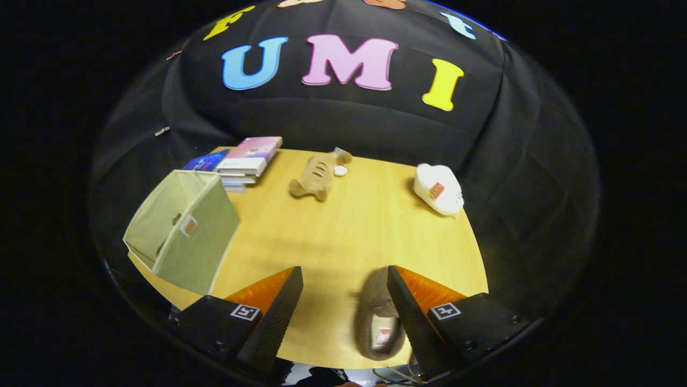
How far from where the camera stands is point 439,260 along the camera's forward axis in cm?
35.9

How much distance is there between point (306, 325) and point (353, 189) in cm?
44.5

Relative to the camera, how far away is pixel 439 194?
1.405 feet

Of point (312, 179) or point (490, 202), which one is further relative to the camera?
point (490, 202)

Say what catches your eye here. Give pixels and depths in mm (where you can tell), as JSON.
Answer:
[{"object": "tan plush toy", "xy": [317, 177], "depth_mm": 486}, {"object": "wooden table", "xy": [343, 230], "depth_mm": 419}, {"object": "pale green fabric storage box", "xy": [180, 230]}]

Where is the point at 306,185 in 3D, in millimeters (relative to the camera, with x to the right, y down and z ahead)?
(-115, -48, 472)

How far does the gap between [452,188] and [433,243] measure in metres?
0.18

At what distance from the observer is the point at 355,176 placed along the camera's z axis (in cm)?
61.3

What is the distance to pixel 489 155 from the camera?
657 millimetres

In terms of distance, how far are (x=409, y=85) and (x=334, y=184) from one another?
1.845 feet

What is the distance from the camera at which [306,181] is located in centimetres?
47.3

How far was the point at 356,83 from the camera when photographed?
54.6 centimetres

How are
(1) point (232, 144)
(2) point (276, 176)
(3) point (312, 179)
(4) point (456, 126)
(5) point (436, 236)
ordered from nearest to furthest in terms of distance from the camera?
(5) point (436, 236) → (3) point (312, 179) → (2) point (276, 176) → (4) point (456, 126) → (1) point (232, 144)

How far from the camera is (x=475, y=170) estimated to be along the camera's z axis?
2.527 feet

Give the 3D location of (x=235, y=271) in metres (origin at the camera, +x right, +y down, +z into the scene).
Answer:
(-0.241, 0.175, 0.293)

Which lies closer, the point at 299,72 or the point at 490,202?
the point at 299,72

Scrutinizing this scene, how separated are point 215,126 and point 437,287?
43.99 inches

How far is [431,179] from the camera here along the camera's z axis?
45.5 cm
